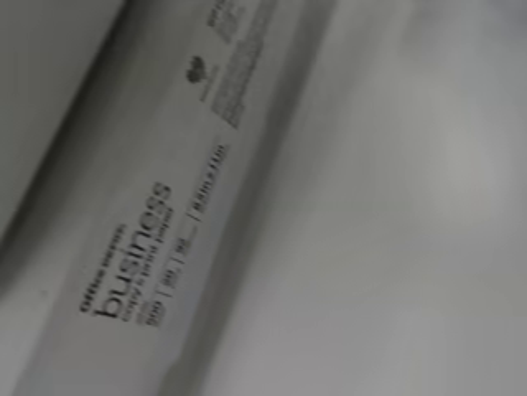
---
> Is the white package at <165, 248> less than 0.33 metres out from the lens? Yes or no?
Yes.
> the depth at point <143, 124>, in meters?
It's about 0.143 metres away.
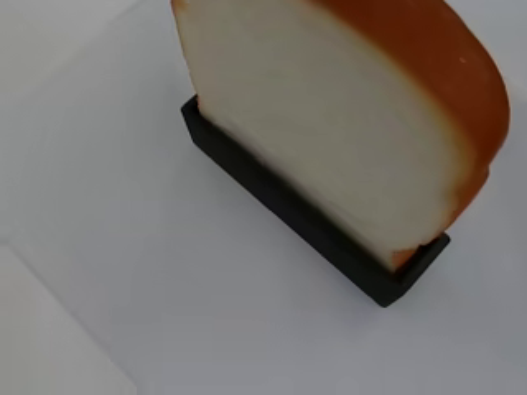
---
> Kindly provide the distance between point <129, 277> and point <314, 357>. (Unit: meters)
It comes to 0.109 metres.
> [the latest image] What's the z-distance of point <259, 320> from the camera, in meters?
The depth is 0.263 metres.
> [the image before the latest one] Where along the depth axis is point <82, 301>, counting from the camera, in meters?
It's roughly 0.131 metres from the lens.
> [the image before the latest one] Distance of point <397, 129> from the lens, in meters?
Roughly 0.160 metres.
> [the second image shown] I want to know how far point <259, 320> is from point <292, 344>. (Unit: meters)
My estimate is 0.021 metres.
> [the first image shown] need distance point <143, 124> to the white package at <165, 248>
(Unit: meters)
Estimated: 0.037 metres.
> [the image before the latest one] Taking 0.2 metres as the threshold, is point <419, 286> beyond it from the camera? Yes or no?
No.
